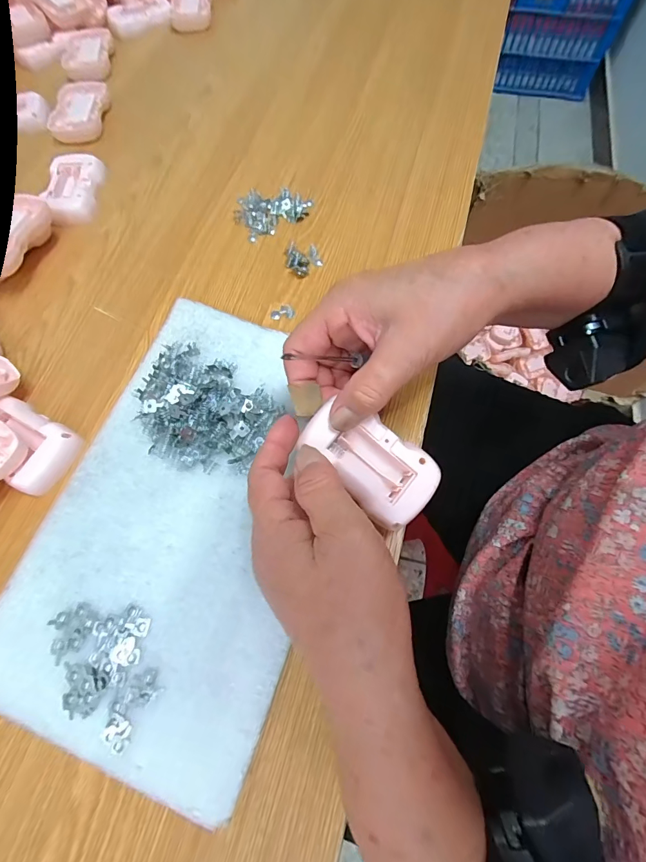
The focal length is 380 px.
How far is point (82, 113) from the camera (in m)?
0.426
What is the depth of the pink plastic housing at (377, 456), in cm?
23.5
